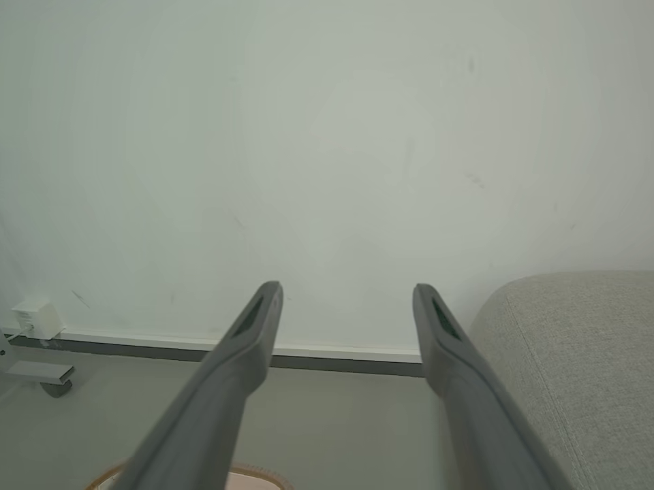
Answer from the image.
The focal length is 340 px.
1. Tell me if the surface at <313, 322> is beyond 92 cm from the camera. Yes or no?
No
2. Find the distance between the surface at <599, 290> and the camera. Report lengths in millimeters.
351 mm
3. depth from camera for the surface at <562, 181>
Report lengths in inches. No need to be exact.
20 in
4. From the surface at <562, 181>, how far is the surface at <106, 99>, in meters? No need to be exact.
0.77 m
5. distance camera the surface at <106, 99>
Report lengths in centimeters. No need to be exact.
61 cm
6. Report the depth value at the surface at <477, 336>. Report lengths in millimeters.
427 mm
